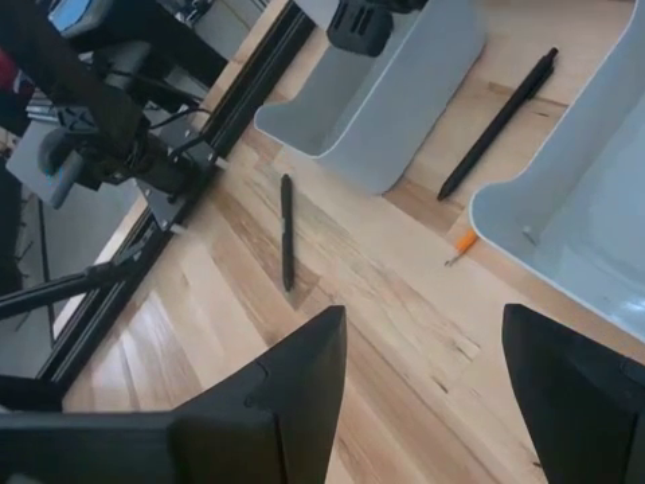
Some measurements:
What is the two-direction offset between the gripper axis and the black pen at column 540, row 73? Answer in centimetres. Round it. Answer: The sideways and vertical offset from the gripper's axis to the black pen at column 540, row 73 is 11 cm right and 6 cm up.
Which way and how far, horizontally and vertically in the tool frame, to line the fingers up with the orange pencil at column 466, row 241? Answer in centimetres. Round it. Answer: It's 5 cm right and 5 cm down in the gripper's frame.
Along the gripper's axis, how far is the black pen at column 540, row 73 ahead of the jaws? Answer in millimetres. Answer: Close to 261 mm.
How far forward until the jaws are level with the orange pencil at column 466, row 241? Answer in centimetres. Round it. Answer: 20 cm along the approach axis.
